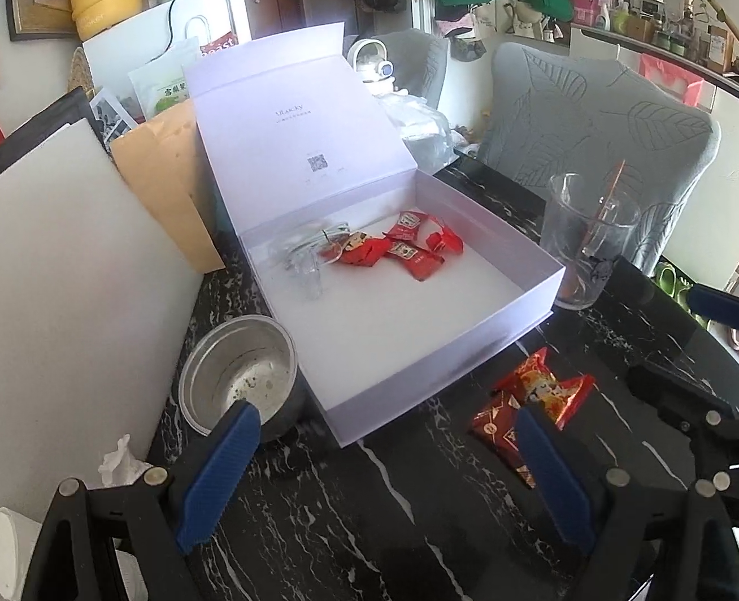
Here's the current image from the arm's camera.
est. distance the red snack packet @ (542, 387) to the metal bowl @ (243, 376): 239 mm
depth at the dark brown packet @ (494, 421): 228 mm
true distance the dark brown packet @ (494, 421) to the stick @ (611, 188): 234 mm
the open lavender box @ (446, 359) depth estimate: 233 mm
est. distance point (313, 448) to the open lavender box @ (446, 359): 118 mm
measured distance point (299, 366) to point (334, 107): 330 mm
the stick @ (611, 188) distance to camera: 251 mm
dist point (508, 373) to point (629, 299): 178 mm
